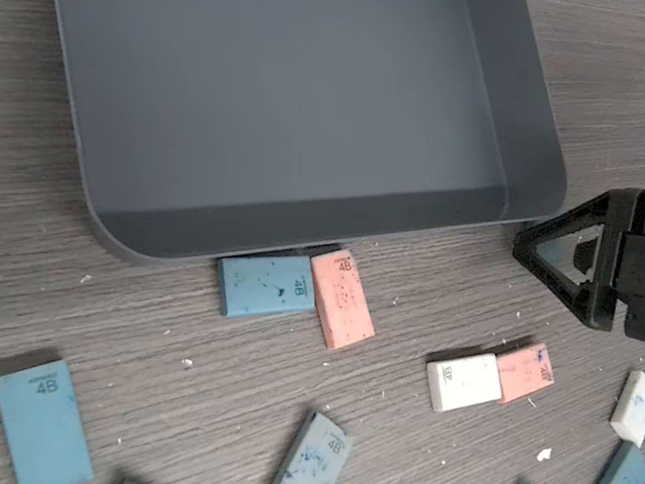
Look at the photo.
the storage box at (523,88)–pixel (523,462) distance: 22 centimeters.
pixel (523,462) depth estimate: 33 centimeters.
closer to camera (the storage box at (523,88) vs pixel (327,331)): Pixel (327,331).
